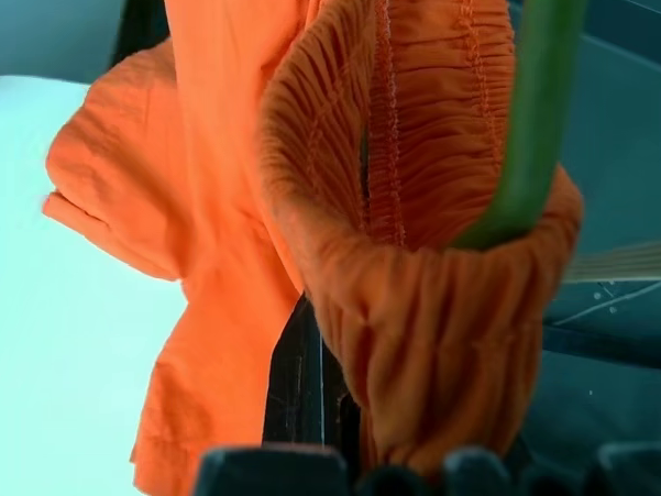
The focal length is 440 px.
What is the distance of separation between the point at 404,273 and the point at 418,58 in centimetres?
7.0

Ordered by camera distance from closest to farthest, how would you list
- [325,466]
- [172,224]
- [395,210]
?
[325,466] → [395,210] → [172,224]

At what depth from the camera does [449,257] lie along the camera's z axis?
8.0 cm

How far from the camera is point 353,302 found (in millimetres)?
79

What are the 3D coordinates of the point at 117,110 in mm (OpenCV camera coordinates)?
(-134, -86, 269)

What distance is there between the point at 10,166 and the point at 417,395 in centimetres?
34.2

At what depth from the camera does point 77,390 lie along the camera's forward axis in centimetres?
27.2

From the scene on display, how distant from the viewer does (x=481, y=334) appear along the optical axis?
0.08 metres

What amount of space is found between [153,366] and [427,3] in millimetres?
244

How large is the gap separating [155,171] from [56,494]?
8.19 inches

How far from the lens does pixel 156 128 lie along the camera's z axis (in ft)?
0.88

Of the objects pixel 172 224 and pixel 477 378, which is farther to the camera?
pixel 172 224

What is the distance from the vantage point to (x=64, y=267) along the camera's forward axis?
286 millimetres

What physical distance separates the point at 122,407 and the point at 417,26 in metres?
0.26

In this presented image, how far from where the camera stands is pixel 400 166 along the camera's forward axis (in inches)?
4.35

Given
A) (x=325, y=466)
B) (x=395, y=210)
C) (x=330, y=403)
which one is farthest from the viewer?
(x=395, y=210)

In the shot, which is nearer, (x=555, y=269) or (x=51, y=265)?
(x=555, y=269)

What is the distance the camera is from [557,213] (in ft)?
0.29

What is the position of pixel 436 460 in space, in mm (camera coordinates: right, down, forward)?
(18, 36, 74)

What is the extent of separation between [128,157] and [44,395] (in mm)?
162

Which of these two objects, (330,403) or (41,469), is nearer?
(330,403)

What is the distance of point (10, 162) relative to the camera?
30.4 centimetres

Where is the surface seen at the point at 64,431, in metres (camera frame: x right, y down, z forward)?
(-0.167, 0.116, 0.269)
